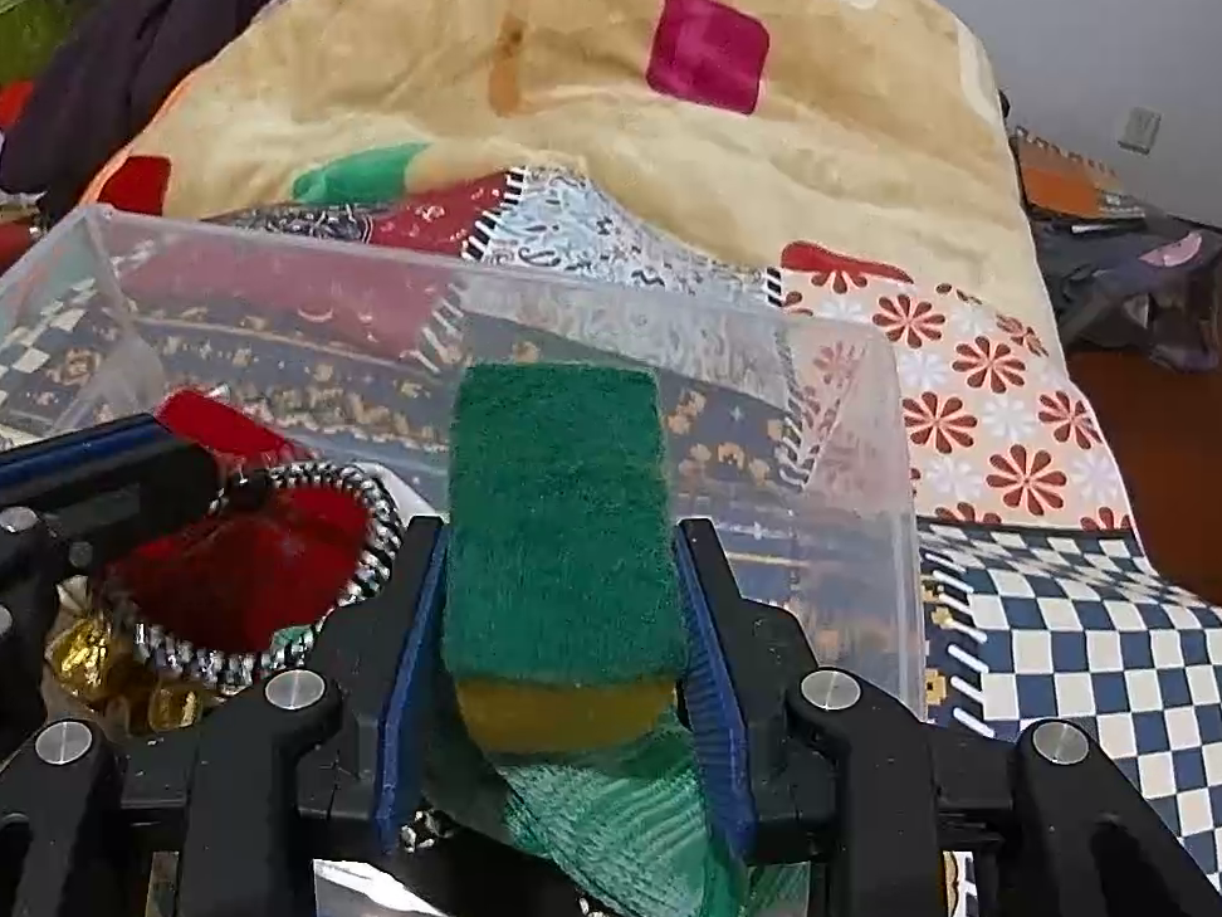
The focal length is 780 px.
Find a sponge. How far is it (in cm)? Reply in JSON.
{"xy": [565, 649], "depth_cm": 9.6}
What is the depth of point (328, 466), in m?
0.17
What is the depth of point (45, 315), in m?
0.21
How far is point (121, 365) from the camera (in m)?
0.25
